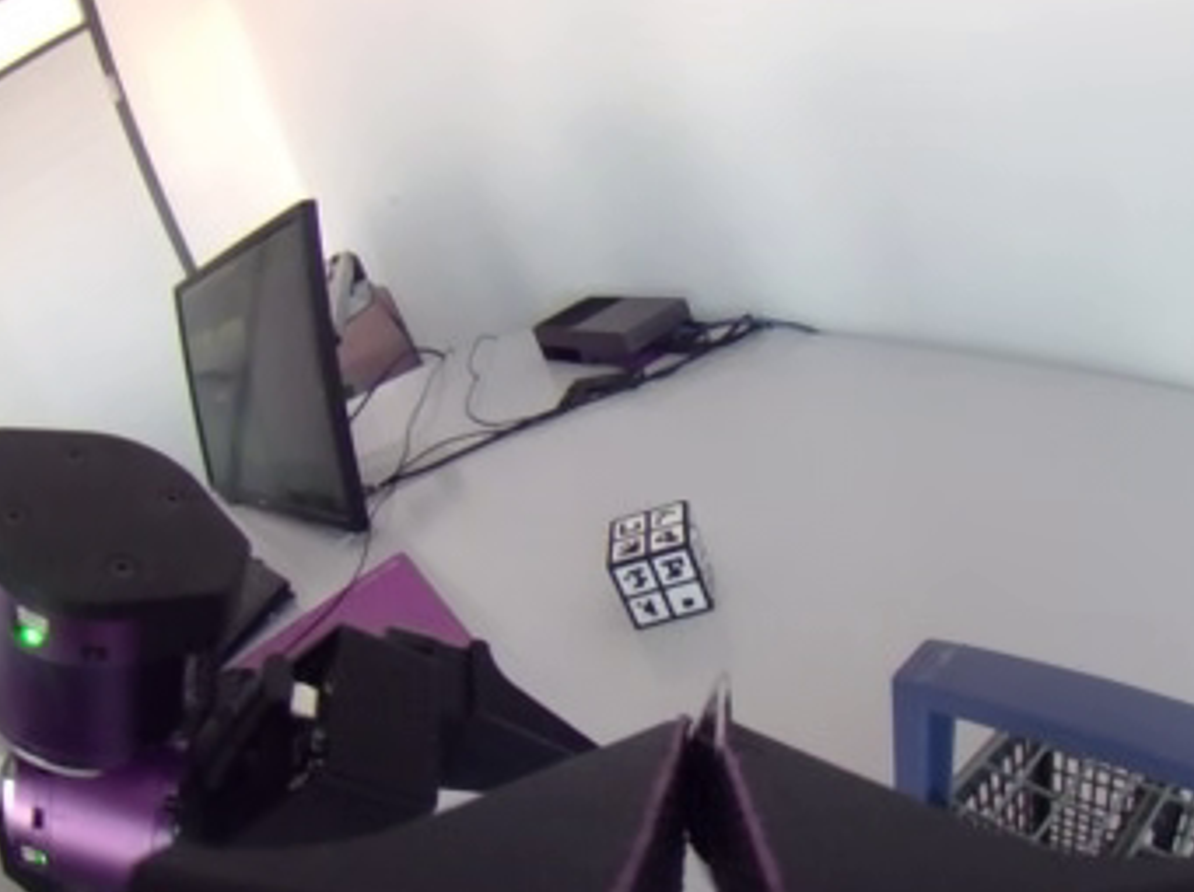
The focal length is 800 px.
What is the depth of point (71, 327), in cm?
177.5
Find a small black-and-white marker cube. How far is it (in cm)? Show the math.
Location: (660, 571)
Endpoints: (643, 510), (673, 622)
Size in pixels = √((673 - 643)² + (622 - 510)²) = 116 px
Actual size ≈ 8.3 cm
Depth = focal length × actual size / size in pixels = 800 × 8.3 / 116 = 57.2 cm
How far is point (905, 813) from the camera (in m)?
0.063
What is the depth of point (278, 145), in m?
2.037
